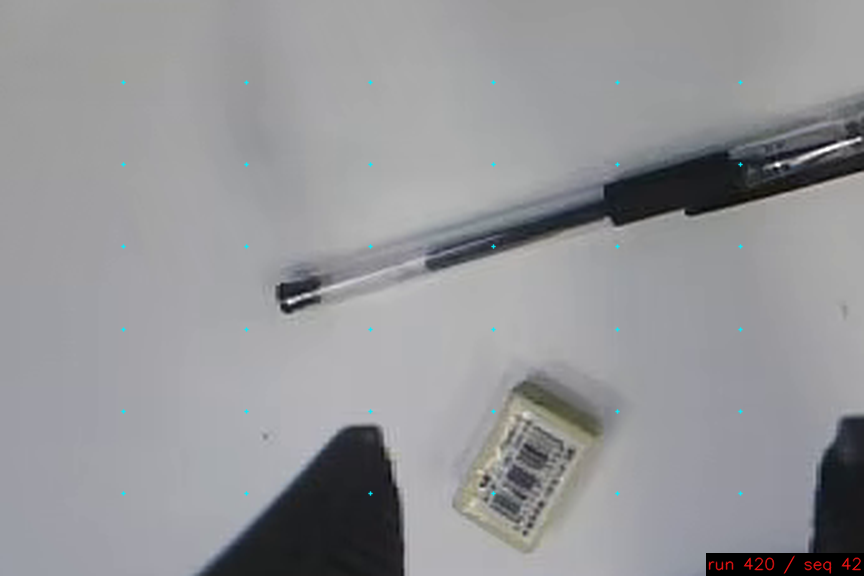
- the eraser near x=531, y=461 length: 35 millimeters
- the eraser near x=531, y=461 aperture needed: 22 millimeters
